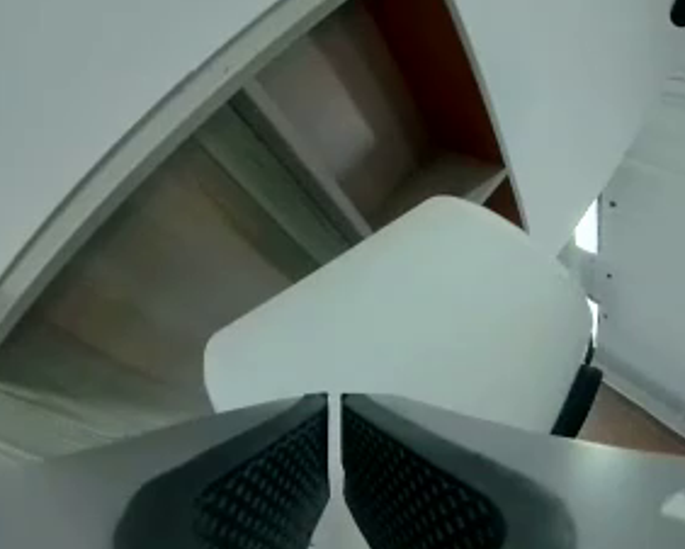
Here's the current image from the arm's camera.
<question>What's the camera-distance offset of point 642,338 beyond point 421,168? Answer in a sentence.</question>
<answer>Behind point 421,168, at a greater camera distance, sits point 642,338, by 2.863 meters.</answer>
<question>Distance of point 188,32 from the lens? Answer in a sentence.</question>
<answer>The estimated depth of point 188,32 from the camera is 0.307 meters.</answer>
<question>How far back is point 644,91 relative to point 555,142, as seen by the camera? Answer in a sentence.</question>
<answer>The depth offset of point 644,91 relative to point 555,142 is 0.178 meters.</answer>
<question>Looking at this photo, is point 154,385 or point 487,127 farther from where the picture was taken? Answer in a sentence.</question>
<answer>Of the pair point 154,385 and point 487,127, the one farther out is point 154,385.</answer>
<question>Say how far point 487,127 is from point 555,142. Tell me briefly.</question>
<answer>distance from point 487,127 to point 555,142 is roughly 0.486 meters</answer>
